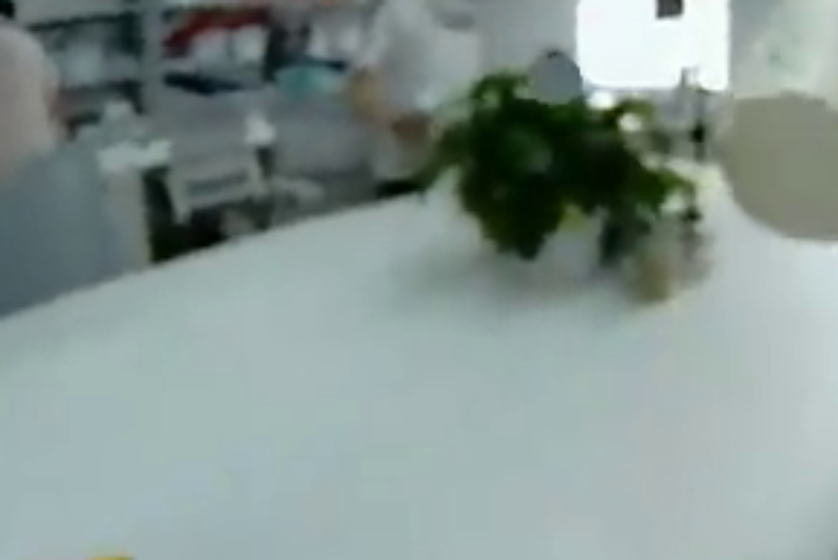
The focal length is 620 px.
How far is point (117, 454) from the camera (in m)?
0.513
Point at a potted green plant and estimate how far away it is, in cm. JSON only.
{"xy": [540, 166], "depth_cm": 75.2}
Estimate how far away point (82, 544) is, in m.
0.396
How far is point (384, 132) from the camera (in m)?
1.674
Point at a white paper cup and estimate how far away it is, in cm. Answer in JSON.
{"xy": [819, 117], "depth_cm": 14.6}
